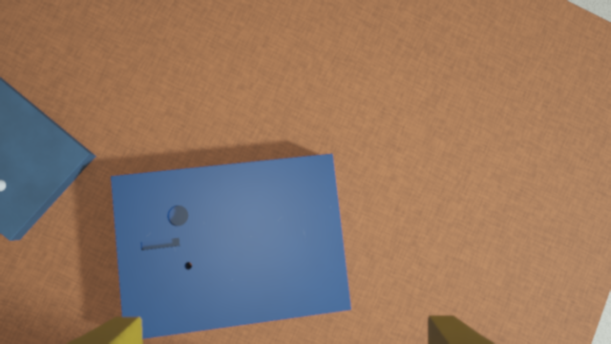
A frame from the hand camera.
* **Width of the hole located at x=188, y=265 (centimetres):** 0.7
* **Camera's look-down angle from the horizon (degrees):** 82
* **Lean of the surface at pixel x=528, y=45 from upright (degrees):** 90
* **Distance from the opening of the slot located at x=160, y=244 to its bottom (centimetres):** 0.6
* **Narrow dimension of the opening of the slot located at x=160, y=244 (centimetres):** 0.8
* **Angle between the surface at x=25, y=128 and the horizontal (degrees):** 0
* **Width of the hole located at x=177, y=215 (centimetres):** 2.0
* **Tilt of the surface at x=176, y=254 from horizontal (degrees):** 0
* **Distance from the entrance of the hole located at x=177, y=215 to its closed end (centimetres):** 1.1
